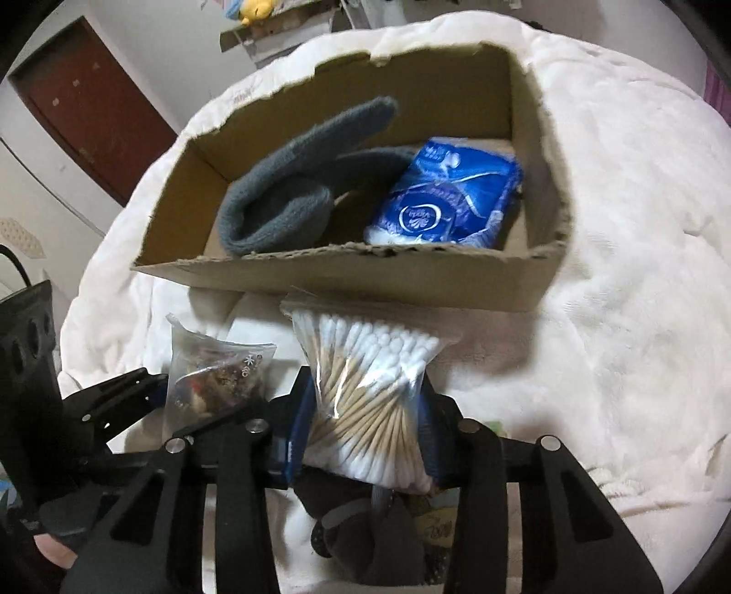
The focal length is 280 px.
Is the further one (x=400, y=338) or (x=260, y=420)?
(x=400, y=338)

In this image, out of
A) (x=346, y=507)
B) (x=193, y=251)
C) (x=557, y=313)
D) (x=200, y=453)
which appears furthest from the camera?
(x=193, y=251)

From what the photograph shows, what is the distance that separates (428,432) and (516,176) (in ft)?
0.372

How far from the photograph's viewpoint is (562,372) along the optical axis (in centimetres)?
12.2

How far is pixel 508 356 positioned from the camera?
134 millimetres

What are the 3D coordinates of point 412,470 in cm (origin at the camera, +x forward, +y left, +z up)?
(9.1, -1.9, -6.1)

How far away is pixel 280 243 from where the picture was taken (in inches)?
4.02

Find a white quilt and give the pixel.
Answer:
(639,274)

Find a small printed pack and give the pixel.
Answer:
(438, 530)

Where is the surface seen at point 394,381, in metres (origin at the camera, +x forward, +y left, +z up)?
(0.102, -0.012, -0.028)

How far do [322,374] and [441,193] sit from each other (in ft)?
0.303

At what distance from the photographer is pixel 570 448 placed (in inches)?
3.99

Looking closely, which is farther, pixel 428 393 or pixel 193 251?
pixel 193 251

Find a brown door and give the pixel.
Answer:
(82, 105)

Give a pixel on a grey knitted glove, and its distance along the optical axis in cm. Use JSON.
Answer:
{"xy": [292, 201], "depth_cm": 10.1}

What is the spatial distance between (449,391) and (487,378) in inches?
0.83

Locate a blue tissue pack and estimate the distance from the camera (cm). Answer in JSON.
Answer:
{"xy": [447, 197], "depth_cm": 11.2}

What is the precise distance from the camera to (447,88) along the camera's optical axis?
4.15 inches

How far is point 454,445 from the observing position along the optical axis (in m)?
0.071

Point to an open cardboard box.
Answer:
(410,288)

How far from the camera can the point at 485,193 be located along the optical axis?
10.5cm

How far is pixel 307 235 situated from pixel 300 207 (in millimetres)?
12

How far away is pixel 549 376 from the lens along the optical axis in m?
0.124
